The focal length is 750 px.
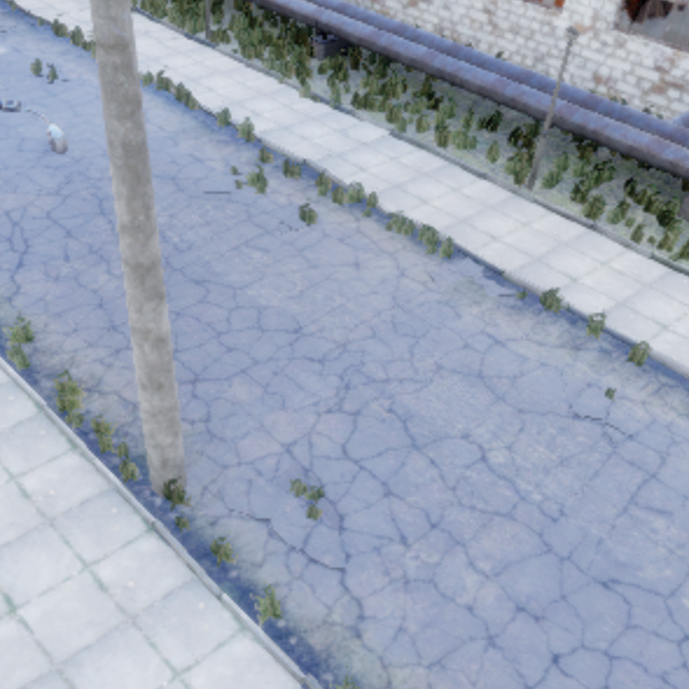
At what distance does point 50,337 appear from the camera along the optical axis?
12792 millimetres

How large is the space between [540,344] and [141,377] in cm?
769

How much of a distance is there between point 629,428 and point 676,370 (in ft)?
6.58

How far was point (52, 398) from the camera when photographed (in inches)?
456

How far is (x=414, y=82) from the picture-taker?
935 inches

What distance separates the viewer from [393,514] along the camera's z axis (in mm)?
10254

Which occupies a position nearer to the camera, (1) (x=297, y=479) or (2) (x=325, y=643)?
(2) (x=325, y=643)

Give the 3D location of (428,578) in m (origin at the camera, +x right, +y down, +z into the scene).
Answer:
(1.09, 3.08, 9.44)

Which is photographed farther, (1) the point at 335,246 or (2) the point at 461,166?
(2) the point at 461,166

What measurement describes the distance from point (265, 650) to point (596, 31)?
20410 mm

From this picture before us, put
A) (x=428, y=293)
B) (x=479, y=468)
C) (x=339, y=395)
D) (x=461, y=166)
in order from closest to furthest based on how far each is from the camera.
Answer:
(x=479, y=468)
(x=339, y=395)
(x=428, y=293)
(x=461, y=166)

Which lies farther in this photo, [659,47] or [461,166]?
[659,47]

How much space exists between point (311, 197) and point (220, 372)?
21.2ft

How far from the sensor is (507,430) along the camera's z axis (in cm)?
1187

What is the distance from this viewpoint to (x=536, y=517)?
412 inches

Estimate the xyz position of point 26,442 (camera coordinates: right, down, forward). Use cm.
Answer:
(-472, 149, 1075)

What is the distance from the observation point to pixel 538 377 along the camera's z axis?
1304cm

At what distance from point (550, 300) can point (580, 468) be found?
13.5 ft

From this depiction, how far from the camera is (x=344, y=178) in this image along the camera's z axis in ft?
60.5

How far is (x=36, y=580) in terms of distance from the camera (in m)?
8.85

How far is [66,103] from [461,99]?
35.6 ft

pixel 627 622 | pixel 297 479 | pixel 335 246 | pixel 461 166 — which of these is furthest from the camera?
pixel 461 166

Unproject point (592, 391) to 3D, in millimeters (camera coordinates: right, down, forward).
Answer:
(4107, 880, 12790)
